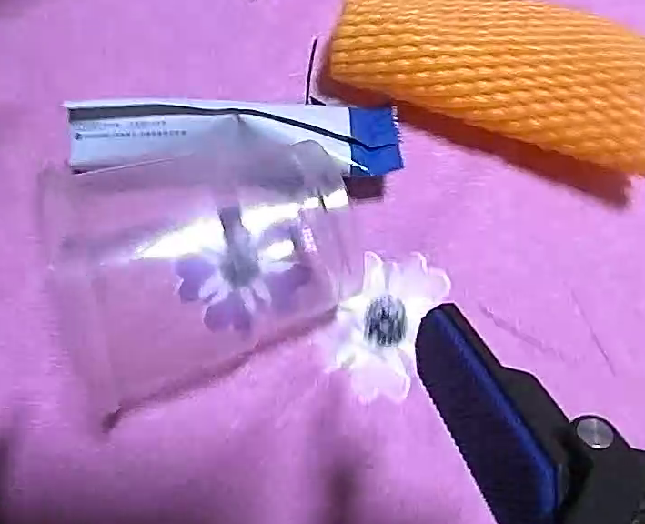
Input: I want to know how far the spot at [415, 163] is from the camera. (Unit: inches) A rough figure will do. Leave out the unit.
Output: 9
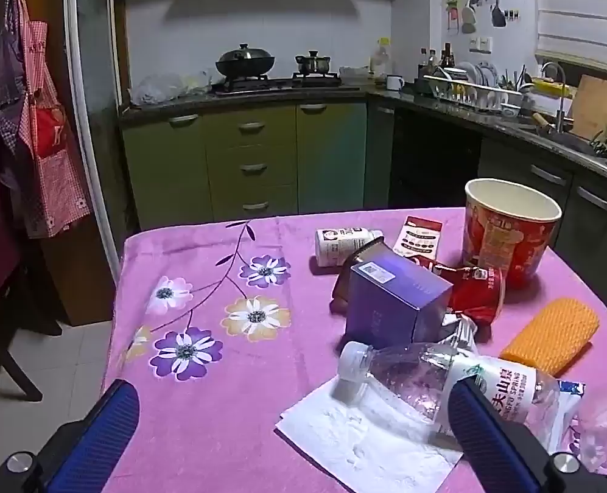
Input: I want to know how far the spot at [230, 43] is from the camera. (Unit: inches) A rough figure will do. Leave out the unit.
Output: 79
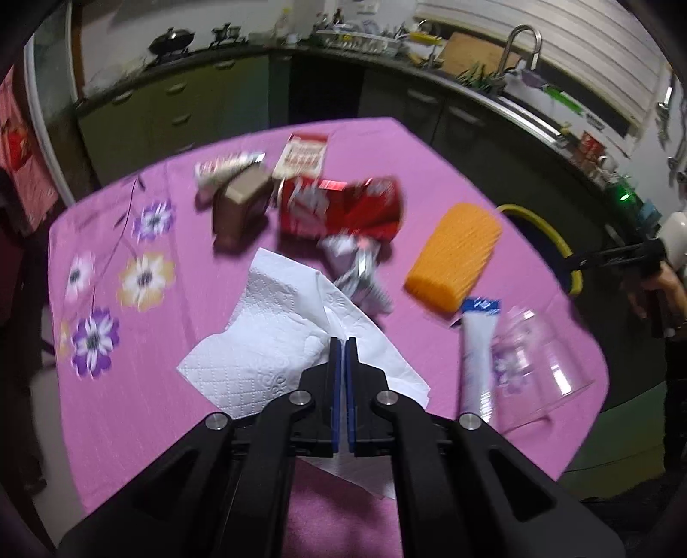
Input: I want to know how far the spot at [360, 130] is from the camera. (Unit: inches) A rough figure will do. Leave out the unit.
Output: 16
